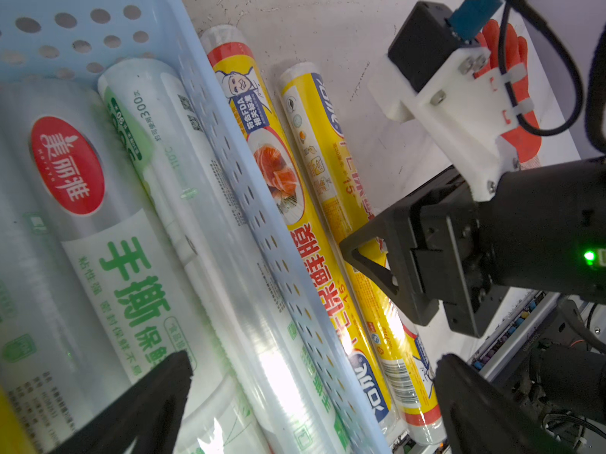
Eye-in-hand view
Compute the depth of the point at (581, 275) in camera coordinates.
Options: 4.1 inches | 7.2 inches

4.1 inches

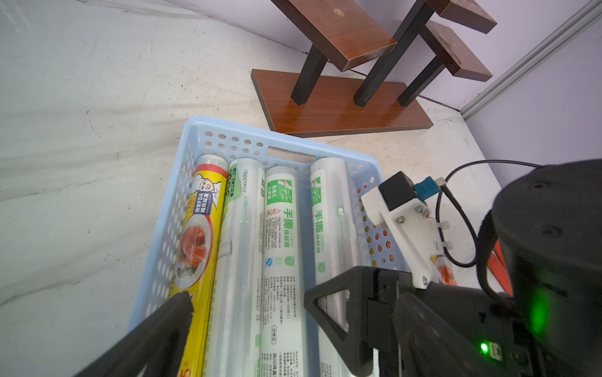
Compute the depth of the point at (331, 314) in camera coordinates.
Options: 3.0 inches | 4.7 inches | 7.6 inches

7.6 inches

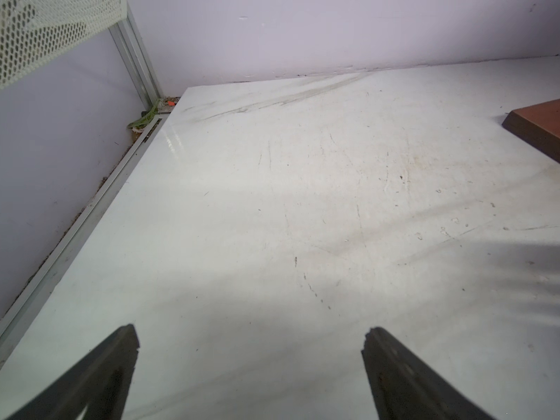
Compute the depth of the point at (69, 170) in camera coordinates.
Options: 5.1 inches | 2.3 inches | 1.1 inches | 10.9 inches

10.9 inches

